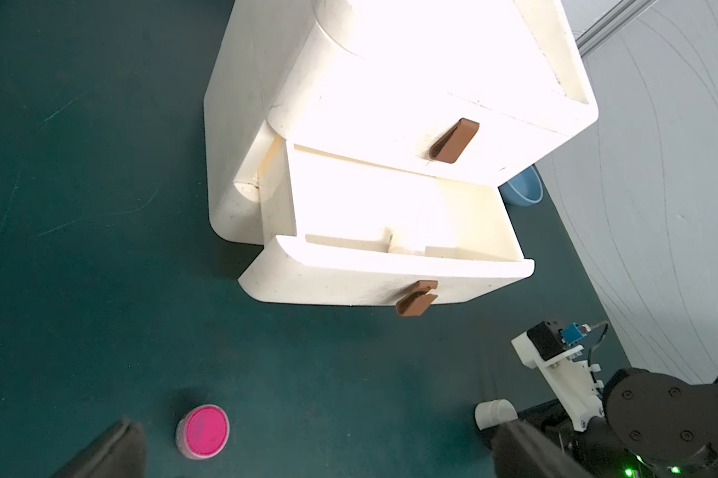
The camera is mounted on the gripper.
Is the brown tab handle @ column 412, row 306 leftward or rightward of the gripper?
Right, judging by the image.

Compute the distance along the gripper's forward axis from the finger tips to the brown tab handle @ column 412, row 306.
Approximately 18.3 centimetres.

